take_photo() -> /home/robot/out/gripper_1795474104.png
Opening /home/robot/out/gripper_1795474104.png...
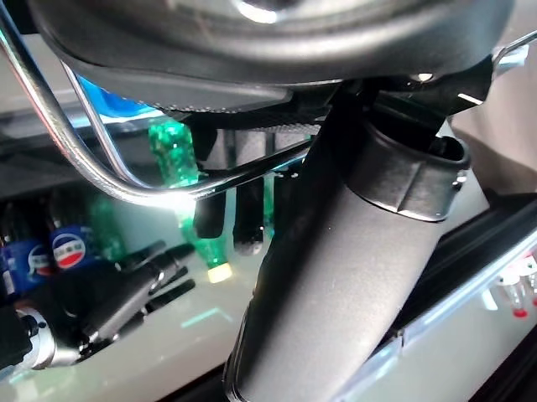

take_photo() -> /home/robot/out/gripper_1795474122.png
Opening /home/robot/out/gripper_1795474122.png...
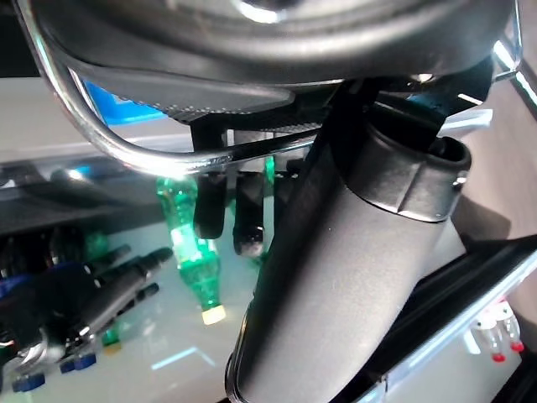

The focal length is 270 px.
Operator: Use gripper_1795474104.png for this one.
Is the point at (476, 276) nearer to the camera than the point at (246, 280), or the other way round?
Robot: Should be the point at (476, 276).
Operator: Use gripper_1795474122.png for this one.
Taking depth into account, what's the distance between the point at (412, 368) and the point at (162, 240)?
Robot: Best guess: 53.3 cm.
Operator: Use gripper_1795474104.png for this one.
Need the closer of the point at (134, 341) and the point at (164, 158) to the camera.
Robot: It's the point at (164, 158).
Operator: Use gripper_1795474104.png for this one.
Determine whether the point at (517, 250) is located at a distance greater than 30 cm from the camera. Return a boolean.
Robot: true
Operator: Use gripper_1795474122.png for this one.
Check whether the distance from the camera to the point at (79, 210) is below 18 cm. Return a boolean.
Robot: false
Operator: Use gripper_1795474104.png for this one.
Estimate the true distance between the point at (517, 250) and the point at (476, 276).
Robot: Roughly 12.7 cm in a straight line.
